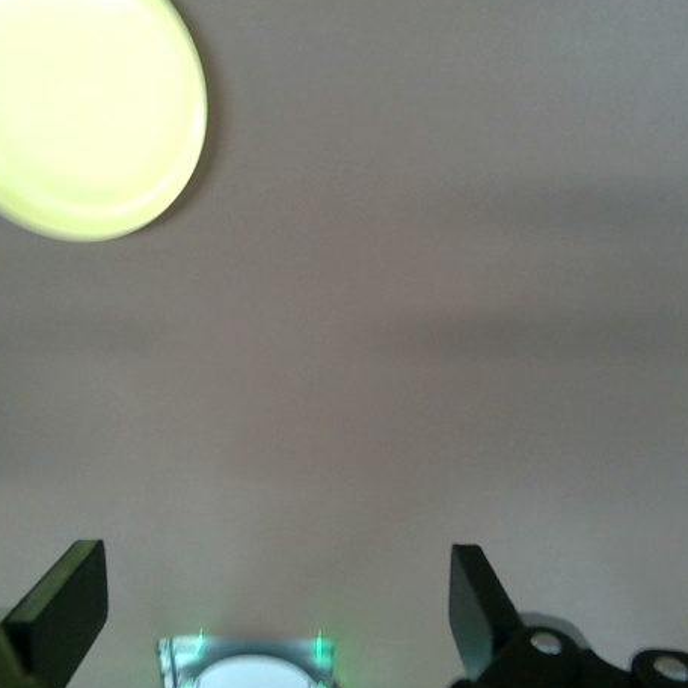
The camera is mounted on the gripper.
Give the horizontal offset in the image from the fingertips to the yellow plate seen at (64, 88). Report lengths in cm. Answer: 16.4 centimeters to the left.
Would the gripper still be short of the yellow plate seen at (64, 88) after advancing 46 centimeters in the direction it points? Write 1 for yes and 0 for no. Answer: 0
